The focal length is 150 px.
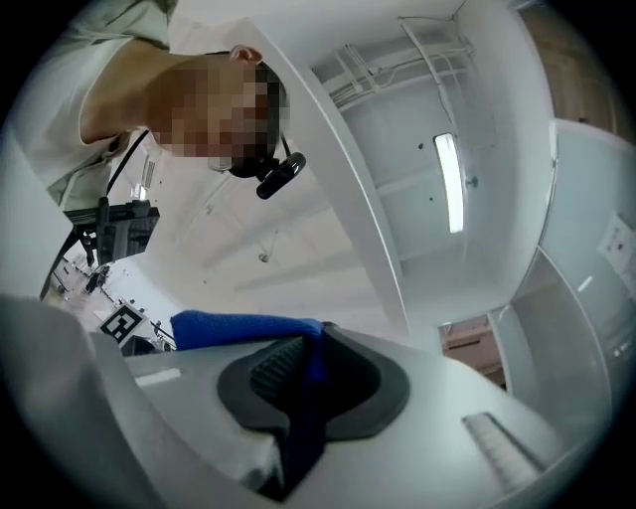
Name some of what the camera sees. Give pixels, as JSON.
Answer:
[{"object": "blue cloth", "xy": [249, 329]}]

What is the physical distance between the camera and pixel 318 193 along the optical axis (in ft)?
7.503

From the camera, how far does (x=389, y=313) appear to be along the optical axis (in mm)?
1570

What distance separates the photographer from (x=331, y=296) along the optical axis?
3.757 m

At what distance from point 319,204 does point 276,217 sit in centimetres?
82.0

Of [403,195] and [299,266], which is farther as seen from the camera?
[299,266]

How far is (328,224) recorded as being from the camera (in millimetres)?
2577

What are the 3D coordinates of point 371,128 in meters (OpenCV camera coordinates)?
(0.743, -1.759, 1.714)

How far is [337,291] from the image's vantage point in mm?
3606

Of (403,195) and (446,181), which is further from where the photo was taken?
(403,195)

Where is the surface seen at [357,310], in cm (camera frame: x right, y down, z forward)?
(105.2, 159.5, 389.1)

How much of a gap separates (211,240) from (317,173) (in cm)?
359.1

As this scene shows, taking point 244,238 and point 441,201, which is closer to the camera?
point 441,201

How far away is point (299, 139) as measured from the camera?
703mm

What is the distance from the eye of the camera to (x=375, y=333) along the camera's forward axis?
13.660 feet

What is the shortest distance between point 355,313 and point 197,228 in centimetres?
470.5

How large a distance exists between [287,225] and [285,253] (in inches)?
26.66

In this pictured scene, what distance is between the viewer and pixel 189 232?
3.183m
